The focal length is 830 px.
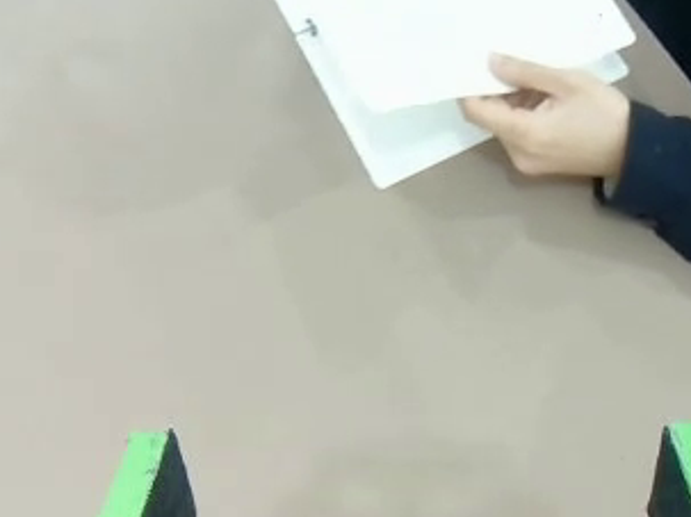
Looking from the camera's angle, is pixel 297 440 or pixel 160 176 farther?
pixel 160 176

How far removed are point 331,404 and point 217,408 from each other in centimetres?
7.4

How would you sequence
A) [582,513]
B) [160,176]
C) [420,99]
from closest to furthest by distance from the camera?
[582,513]
[420,99]
[160,176]

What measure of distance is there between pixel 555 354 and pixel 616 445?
0.07m

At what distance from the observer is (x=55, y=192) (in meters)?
0.58

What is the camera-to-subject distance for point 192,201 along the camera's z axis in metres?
0.57

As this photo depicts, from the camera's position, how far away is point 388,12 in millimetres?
551

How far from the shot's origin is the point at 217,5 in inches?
24.33

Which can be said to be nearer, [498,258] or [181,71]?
[498,258]

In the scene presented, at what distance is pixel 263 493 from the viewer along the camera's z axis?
50.5 cm

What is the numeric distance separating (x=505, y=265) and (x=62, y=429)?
31.4 centimetres

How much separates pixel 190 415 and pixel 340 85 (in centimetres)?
25.1

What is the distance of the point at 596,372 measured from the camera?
511mm

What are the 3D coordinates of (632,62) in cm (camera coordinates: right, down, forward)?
(21.0, -14.7, 57.8)

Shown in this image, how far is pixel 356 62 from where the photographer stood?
54.5 centimetres

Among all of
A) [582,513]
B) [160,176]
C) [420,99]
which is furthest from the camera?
[160,176]

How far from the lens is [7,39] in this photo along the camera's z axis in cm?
62.5

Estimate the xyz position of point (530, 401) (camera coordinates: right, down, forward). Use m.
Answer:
(0.115, 0.091, 0.508)

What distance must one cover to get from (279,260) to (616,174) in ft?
0.75

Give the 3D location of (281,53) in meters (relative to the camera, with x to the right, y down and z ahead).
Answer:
(-0.050, -0.150, 0.600)

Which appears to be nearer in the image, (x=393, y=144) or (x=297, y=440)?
(x=297, y=440)

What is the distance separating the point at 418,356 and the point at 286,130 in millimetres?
184

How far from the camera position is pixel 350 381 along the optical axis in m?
0.52
